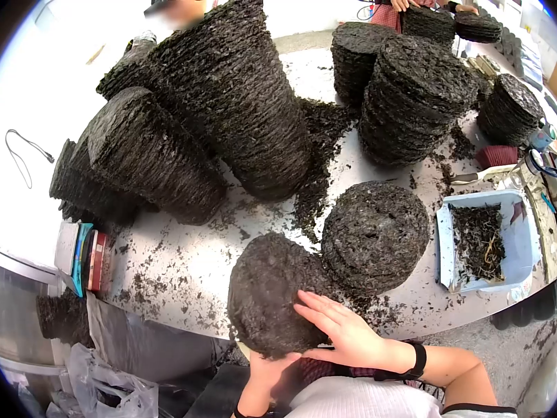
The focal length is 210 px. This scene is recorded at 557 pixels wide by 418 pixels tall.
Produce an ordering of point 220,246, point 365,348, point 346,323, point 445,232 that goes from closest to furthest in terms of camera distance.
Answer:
point 365,348 < point 346,323 < point 445,232 < point 220,246

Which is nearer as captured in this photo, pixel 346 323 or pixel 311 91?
pixel 346 323

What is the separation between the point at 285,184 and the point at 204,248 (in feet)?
0.939

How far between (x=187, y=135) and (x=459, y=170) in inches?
28.73

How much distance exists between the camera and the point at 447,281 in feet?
1.151

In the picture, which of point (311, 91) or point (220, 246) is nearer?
point (220, 246)

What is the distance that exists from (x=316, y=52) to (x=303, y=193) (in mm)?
744

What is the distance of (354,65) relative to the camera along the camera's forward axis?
457mm

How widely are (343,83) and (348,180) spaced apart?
317 millimetres

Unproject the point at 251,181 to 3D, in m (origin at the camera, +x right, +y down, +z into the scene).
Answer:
(-0.063, -0.063, 0.490)

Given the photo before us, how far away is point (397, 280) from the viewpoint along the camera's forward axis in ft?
1.135

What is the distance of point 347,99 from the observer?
0.599 meters

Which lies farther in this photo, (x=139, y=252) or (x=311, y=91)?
(x=311, y=91)

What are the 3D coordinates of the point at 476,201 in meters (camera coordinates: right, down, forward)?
(0.502, -0.023, 0.368)

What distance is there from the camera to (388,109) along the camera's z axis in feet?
1.122

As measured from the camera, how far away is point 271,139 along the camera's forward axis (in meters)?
0.385

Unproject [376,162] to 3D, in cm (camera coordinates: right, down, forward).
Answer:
(25.8, -12.5, 51.3)

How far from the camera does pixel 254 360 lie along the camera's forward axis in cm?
26.0

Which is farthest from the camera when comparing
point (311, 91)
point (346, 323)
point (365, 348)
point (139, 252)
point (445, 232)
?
point (311, 91)

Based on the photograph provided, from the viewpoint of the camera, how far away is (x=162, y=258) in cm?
59.5

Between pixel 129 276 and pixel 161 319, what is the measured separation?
21.8cm

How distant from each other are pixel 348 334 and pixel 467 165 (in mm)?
599

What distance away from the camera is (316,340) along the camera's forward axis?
281 mm
